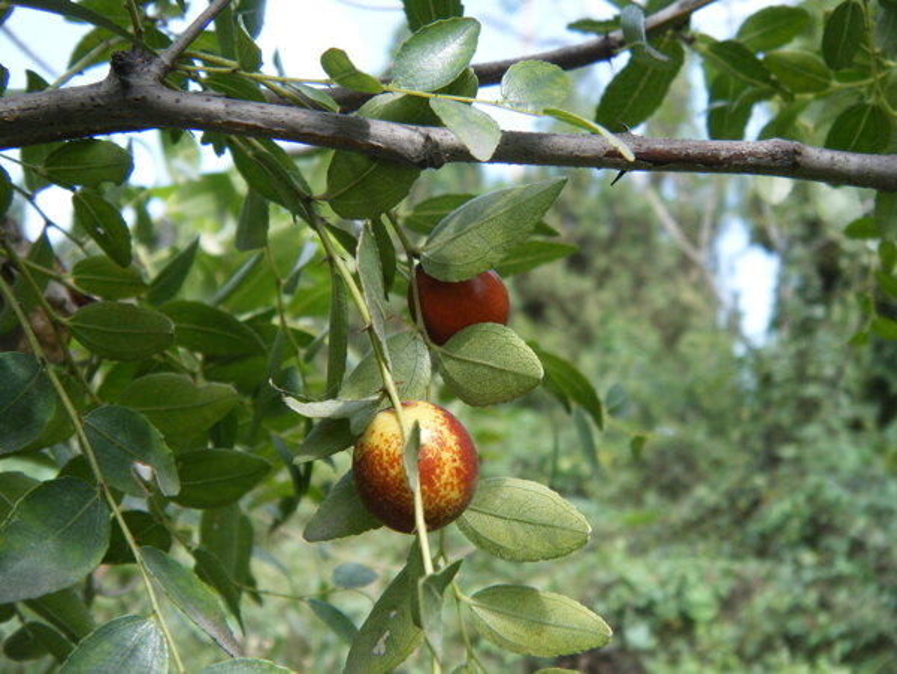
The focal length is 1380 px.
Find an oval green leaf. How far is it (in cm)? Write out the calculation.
Location: (535, 622)
Opposite edges: (470, 607), (609, 637)
Apparent span = sqrt((609 - 470)^2 + (637 - 607)^2) = 142 px
Actual span ≈ 3.3 cm
Distance = focal length * actual span / apparent span = 1380 * 3.3 / 142 = 32.1 cm
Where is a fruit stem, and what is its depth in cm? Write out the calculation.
Location: (384, 377)
Opposite edges: (310, 206), (432, 571)
Apparent span = sqrt((432 - 310)^2 + (571 - 206)^2) = 385 px
Actual span ≈ 9.2 cm
Distance = focal length * actual span / apparent span = 1380 * 9.2 / 385 = 33.0 cm
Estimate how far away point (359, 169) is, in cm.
33.5
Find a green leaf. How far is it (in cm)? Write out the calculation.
Location: (373, 286)
Opposite edges: (364, 226), (389, 368)
Apparent span = sqrt((389 - 364)^2 + (368 - 226)^2) = 144 px
Actual span ≈ 3.3 cm
Distance = focal length * actual span / apparent span = 1380 * 3.3 / 144 = 31.6 cm
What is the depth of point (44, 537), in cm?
31.1
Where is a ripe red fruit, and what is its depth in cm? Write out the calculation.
Location: (432, 468)
Opposite edges: (355, 478), (476, 458)
Apparent span = sqrt((476 - 355)^2 + (478 - 458)^2) = 123 px
Actual span ≈ 2.7 cm
Distance = focal length * actual span / apparent span = 1380 * 2.7 / 123 = 30.3 cm
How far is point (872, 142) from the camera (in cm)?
43.2
